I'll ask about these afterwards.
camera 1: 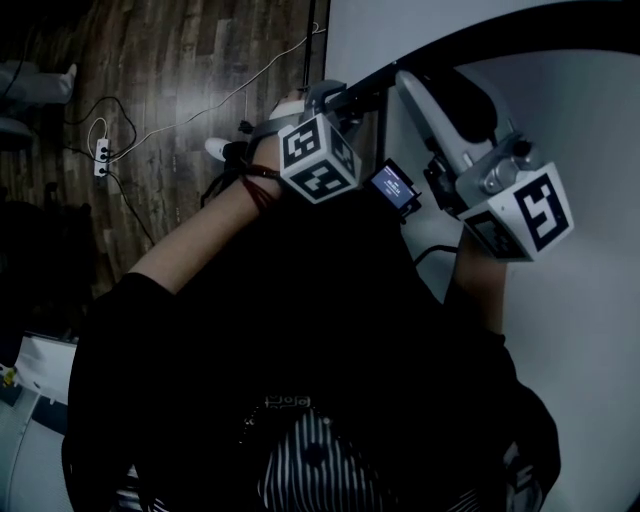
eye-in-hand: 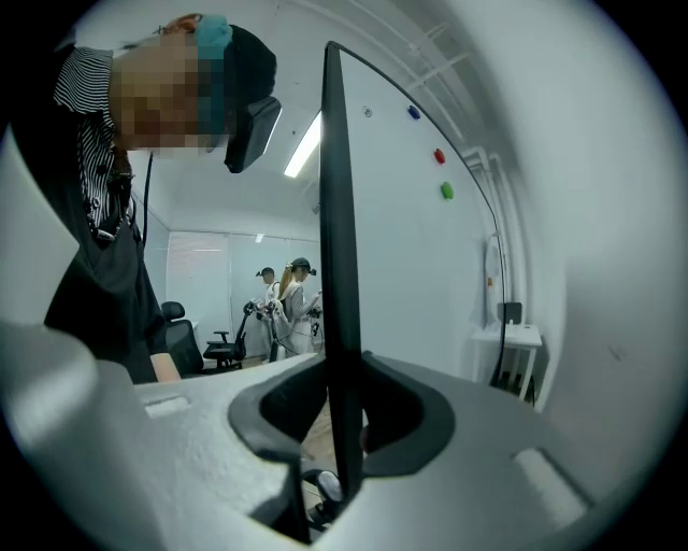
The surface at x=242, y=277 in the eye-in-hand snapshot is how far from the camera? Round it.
9 feet
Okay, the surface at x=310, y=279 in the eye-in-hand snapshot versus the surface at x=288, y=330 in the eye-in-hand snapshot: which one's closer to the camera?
the surface at x=288, y=330 in the eye-in-hand snapshot
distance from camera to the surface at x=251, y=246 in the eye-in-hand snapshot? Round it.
10 feet
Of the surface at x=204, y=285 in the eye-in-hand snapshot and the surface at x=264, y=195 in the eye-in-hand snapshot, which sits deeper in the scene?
the surface at x=264, y=195 in the eye-in-hand snapshot
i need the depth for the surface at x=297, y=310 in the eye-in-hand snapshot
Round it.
5 feet
